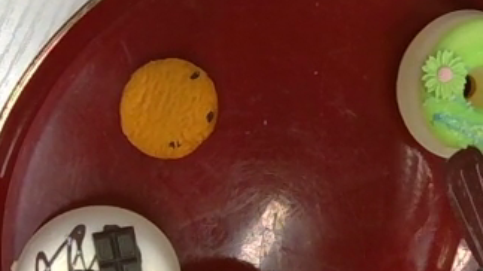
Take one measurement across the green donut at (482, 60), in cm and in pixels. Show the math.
Physical size: about 6.0 cm
Edges: (482, 17), (482, 151)
Apparent size = 151 - 17 = 134 px
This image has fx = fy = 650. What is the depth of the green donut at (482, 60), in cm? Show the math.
Distance from the camera = focal length * physical size / apparent size = 650 * 6.0 / 134 = 29.1 cm
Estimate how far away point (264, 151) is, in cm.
29.9
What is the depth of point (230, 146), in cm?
29.4
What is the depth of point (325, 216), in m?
0.315
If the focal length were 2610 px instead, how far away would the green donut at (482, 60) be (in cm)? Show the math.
Distance from the camera = focal length * physical size / apparent size = 2610 * 6.0 / 134 = 116.9 cm
